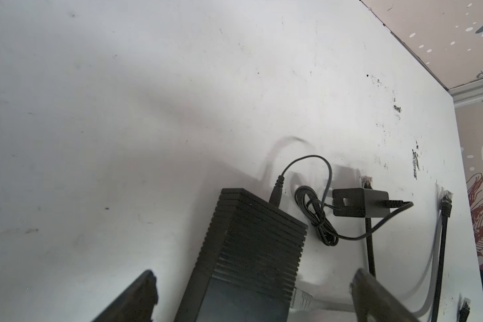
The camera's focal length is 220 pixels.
Input: Using screen coordinates where y increases downward, is the dy needed to move a cursor from the switch @ (x=246, y=267) to the small black adapter @ (x=359, y=201) negative or positive?
Output: Negative
Input: If the switch @ (x=246, y=267) tows the small black adapter @ (x=359, y=201) behind it, which way is the pair heading in the image, left or right?
Output: Left
Input: Suppose the switch @ (x=246, y=267) is to be moved into the small black adapter @ (x=359, y=201)'s column of the photo. Is the needed shift toward the left?
Output: No
Input: Which of the small black adapter @ (x=359, y=201) or the switch @ (x=246, y=267) could the wrist camera touch with a shorter straight move?
Output: The switch
Input: Does the small black adapter @ (x=359, y=201) miss out on being the less distant of it and the switch @ (x=246, y=267) from the lens?
Output: Yes
